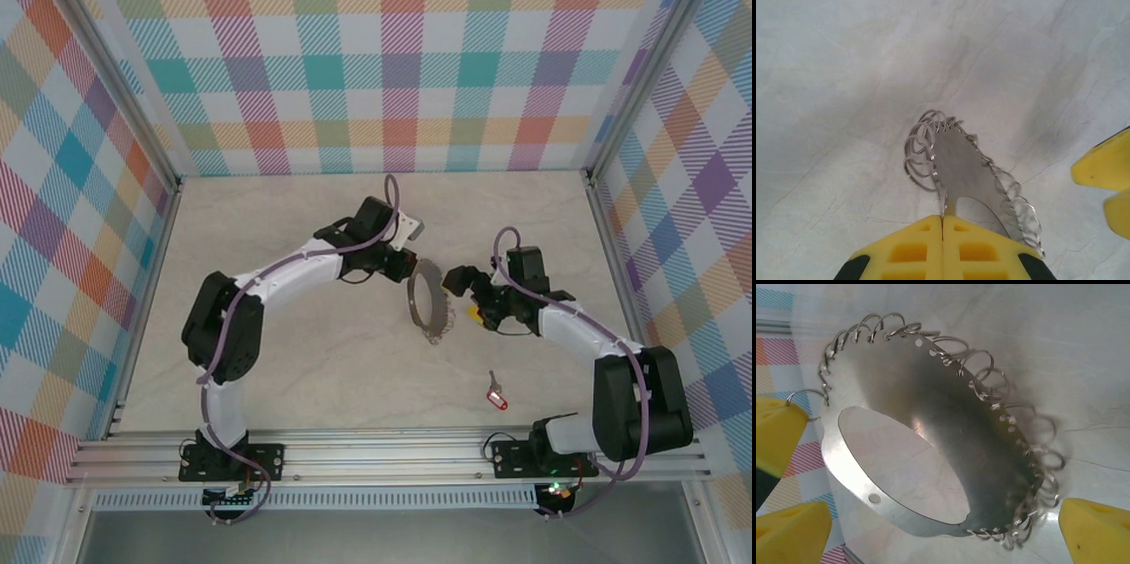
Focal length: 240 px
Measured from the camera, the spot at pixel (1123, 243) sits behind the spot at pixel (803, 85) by 0.064 meters.
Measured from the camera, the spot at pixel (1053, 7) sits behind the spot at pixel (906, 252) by 0.248 meters.
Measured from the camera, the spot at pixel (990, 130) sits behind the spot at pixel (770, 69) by 0.050 meters.
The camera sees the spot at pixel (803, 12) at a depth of 0.215 meters.
